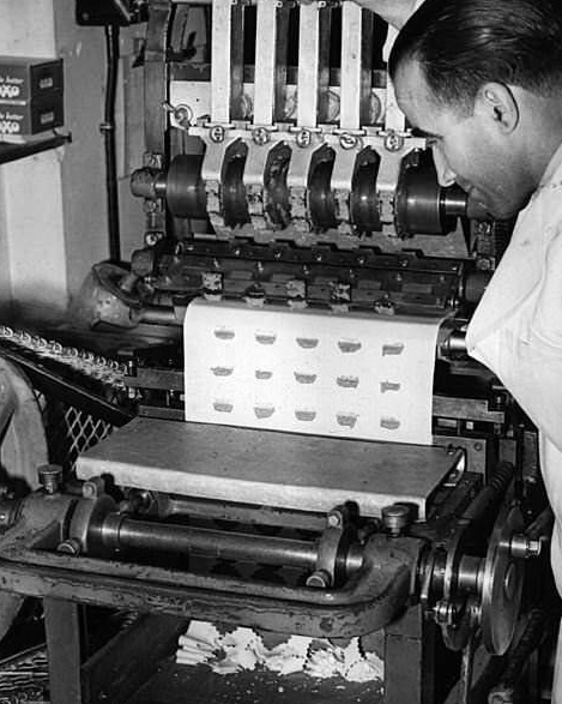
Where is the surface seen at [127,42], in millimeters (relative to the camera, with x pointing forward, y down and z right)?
(3136, -641, -319)

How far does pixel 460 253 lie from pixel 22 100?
3.10 ft

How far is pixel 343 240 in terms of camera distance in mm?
2389

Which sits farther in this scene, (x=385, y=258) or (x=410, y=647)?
(x=385, y=258)

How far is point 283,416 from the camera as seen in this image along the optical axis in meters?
2.17

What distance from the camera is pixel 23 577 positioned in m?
1.78

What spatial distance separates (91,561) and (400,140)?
79 centimetres

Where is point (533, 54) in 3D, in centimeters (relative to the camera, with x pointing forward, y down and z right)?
(168, -33, 28)

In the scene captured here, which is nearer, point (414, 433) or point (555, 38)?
point (555, 38)

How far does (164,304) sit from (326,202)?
28cm

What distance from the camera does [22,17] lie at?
291 centimetres

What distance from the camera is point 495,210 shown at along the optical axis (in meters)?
1.80

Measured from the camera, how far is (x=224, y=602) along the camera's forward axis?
1.71m

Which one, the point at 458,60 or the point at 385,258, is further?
the point at 385,258

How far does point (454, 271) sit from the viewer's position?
223 centimetres

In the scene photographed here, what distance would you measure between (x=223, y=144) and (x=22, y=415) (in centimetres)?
50

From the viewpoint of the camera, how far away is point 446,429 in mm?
2174

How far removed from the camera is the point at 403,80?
5.63 feet

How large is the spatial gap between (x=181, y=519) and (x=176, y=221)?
497 millimetres

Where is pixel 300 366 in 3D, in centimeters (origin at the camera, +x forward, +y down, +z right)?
(215, 2, 3)

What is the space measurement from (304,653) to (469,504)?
0.54m
